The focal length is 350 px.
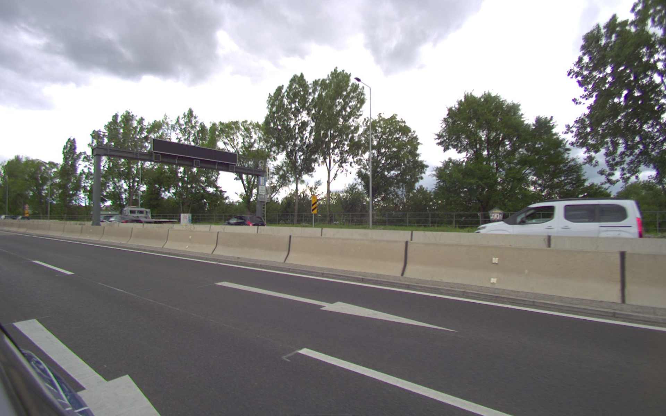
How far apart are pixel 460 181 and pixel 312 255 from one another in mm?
20918

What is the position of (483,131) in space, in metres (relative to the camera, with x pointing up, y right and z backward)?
(5.71, 12.07, -26.84)

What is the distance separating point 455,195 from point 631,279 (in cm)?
2473

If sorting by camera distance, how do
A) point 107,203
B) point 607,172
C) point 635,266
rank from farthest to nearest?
point 107,203, point 607,172, point 635,266

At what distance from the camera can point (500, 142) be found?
90.3ft

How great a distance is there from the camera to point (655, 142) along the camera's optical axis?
77.1 ft

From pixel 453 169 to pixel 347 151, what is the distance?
1087cm

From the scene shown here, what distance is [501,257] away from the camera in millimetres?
6179

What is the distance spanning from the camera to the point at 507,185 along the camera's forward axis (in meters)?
26.2

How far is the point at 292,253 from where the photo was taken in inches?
369

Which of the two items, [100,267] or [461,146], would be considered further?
[461,146]

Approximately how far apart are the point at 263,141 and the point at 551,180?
32.0m

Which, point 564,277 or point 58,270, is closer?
point 564,277

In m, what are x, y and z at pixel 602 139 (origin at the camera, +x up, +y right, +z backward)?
(5.43, 22.76, -28.73)

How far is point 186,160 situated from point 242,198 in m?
19.4

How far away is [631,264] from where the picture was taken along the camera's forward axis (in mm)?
5047

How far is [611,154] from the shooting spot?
27.1 meters

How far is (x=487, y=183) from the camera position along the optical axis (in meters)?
27.5

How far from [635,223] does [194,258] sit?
40.8 feet

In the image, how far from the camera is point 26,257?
12.9 meters

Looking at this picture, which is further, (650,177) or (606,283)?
(650,177)

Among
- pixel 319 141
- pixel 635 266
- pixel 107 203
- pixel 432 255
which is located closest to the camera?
pixel 635 266

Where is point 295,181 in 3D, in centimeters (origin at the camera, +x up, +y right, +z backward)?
(337, -444, -4781)
